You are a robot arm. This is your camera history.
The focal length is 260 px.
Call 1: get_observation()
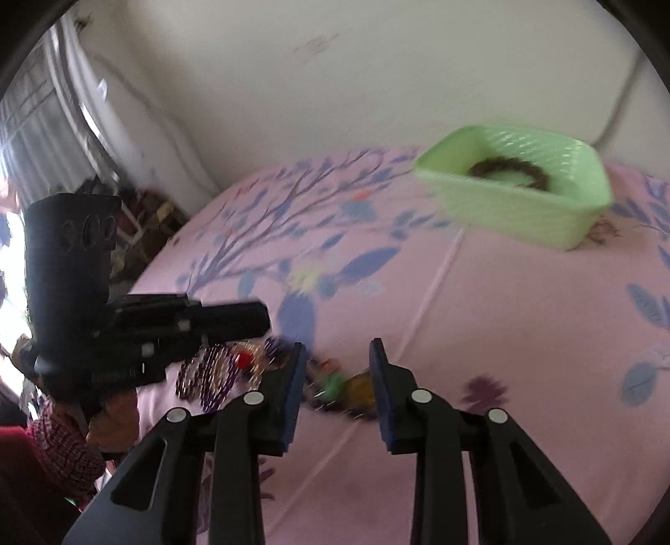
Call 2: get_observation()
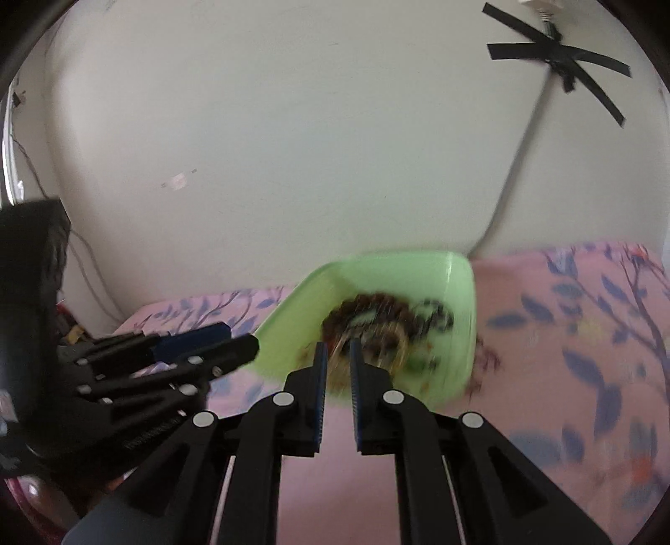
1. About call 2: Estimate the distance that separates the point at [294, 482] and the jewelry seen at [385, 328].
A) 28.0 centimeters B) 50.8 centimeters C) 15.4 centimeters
C
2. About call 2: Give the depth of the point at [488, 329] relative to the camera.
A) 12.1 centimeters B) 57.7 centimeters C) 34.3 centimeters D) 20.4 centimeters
D
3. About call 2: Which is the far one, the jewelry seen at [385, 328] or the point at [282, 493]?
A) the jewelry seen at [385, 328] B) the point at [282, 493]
A
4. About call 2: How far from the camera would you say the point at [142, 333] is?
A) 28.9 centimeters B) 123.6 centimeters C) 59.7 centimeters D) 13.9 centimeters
D
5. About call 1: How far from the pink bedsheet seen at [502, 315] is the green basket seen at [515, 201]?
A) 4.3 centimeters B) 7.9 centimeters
B
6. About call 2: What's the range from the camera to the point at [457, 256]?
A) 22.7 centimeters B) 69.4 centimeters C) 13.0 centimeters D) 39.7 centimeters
A
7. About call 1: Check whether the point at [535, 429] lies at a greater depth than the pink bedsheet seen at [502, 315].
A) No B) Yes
A
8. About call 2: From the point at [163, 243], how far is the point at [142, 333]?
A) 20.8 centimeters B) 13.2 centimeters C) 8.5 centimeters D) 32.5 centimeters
D
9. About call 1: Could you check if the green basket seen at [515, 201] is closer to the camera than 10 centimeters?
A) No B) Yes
A
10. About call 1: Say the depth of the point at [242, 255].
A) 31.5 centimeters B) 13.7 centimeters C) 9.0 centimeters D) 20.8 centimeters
A
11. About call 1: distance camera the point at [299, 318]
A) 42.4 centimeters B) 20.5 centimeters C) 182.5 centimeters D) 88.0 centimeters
B
